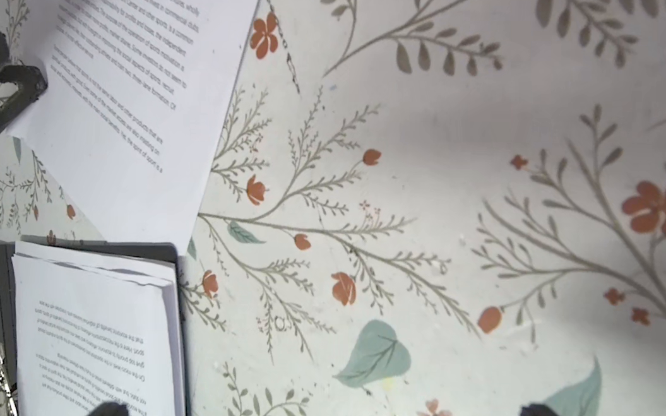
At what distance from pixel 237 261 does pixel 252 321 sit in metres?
0.026

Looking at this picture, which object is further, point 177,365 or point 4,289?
point 4,289

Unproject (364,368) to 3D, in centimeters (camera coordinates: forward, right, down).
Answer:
(15.7, 1.1, 5.5)

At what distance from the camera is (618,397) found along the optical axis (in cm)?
11.3

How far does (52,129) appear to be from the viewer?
11.35 inches

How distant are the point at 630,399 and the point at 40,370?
0.365 metres

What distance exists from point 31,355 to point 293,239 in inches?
11.04

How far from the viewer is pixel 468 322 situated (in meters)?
0.134

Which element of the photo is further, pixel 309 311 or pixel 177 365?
pixel 177 365

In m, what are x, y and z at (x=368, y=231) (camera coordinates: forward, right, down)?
(0.151, 0.013, 0.008)

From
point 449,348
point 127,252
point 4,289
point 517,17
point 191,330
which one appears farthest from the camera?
point 4,289

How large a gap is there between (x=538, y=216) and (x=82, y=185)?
0.872 ft

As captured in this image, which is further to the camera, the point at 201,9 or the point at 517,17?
the point at 201,9

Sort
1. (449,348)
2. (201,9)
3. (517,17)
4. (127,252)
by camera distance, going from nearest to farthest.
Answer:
(517,17) < (449,348) < (201,9) < (127,252)

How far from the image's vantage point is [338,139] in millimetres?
155

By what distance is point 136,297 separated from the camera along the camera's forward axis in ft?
0.763

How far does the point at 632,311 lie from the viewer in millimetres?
110

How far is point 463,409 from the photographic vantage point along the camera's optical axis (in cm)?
13.7

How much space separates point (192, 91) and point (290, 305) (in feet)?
0.348

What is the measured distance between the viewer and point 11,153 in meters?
0.333

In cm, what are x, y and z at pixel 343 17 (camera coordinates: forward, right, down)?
(14.9, 0.4, -6.5)

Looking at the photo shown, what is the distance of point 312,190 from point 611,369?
4.16 inches

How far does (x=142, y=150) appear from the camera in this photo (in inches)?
8.94
